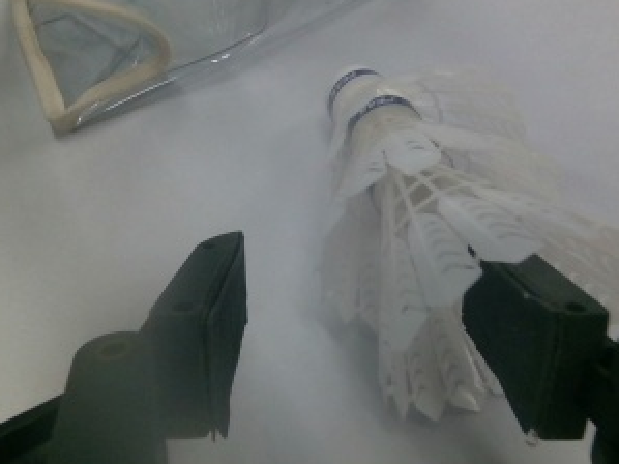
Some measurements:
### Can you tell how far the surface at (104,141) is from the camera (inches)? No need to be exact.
8 in.

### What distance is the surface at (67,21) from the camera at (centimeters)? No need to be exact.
28 cm.

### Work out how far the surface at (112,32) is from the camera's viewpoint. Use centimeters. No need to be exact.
26 cm.

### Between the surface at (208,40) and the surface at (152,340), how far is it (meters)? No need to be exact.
0.20 m.

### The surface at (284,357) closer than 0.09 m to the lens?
No.

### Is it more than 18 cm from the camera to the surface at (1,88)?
Yes.

